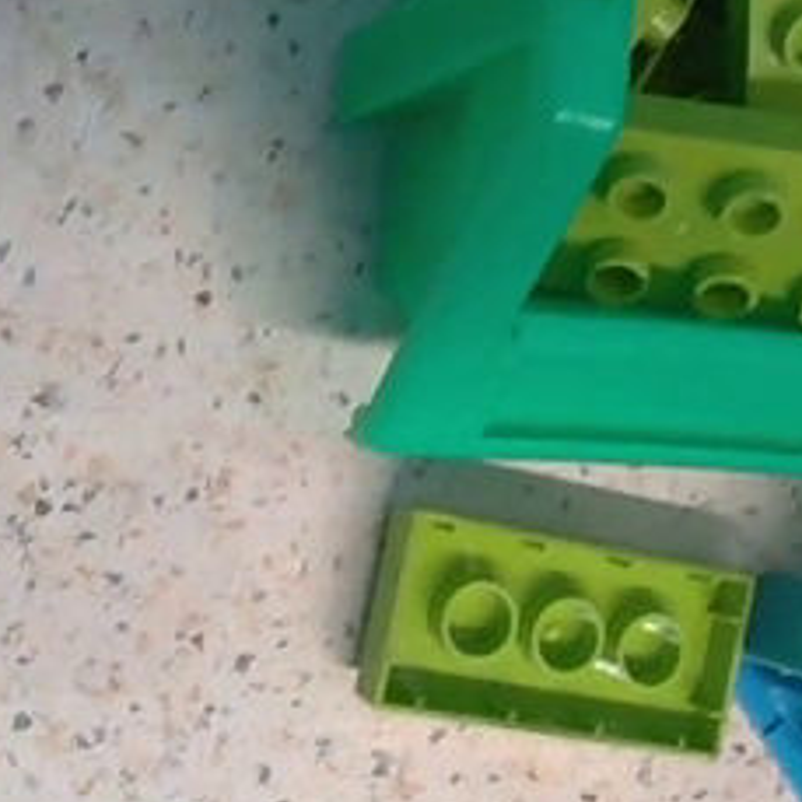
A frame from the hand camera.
> Between the lime green lego at (499, 621) and the lime green brick at (726, 215), which has the smaller pixel column number, counting from the image's left edge: the lime green lego at (499, 621) or the lime green brick at (726, 215)?
the lime green lego
> If the robot finishes with the lime green lego at (499, 621) and moves on to the lime green brick at (726, 215), is its sideways motion in the image to the right or left?
right
> If a horizontal line sweeps down the photo from its top edge, which would it touch first, the lime green brick at (726, 215) or the lime green lego at (499, 621)?
the lime green brick
